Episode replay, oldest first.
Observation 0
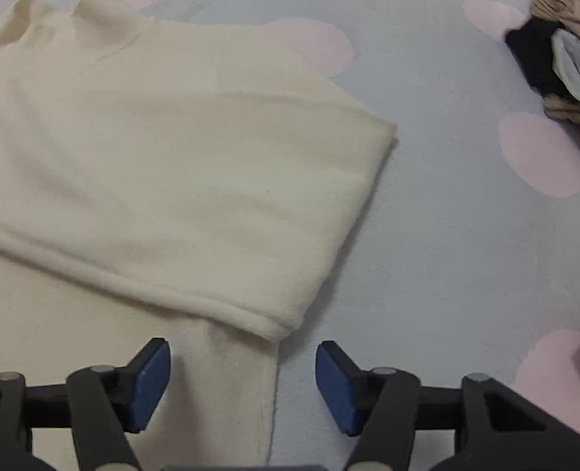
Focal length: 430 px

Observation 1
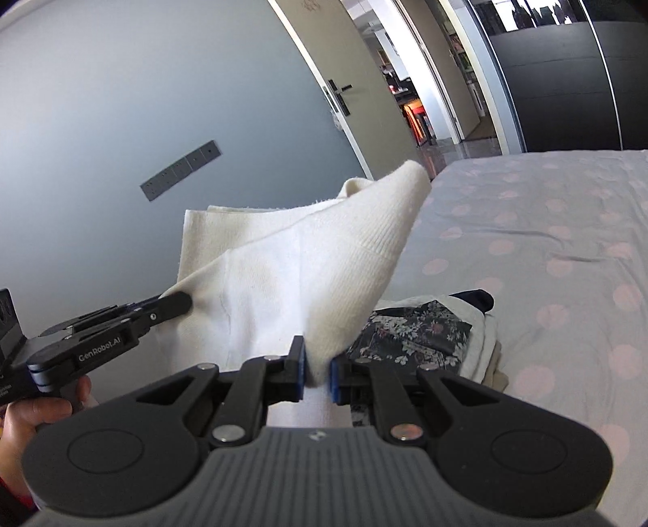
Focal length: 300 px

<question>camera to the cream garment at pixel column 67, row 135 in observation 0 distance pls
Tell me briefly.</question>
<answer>The depth is 23.0 cm.</answer>
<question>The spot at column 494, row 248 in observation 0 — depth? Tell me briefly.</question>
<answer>About 21.0 cm.</answer>
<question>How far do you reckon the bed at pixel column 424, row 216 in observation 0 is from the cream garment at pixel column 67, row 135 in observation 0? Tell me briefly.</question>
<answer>approx 20.9 cm</answer>
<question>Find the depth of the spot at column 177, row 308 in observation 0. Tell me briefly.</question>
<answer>Roughly 18.3 cm.</answer>
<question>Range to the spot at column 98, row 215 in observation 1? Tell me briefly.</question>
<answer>104.6 cm or so.</answer>
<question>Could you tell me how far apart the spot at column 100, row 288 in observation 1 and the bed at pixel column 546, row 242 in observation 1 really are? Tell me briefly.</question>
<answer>Straight line: 161.9 cm.</answer>
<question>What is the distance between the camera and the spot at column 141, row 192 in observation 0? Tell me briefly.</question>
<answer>Roughly 20.9 cm.</answer>
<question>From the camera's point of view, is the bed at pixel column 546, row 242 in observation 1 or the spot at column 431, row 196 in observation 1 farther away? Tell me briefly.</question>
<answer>It's the spot at column 431, row 196 in observation 1.</answer>
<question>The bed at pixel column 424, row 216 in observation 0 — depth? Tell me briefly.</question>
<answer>Around 21.8 cm.</answer>
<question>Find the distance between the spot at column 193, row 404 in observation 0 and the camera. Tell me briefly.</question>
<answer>Estimated at 17.2 cm.</answer>
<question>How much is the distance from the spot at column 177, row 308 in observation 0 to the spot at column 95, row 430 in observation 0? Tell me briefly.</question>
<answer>Best guess: 11.9 cm.</answer>
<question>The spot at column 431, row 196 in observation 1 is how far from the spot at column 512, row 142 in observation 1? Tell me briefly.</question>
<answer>That's roughly 129.1 cm.</answer>
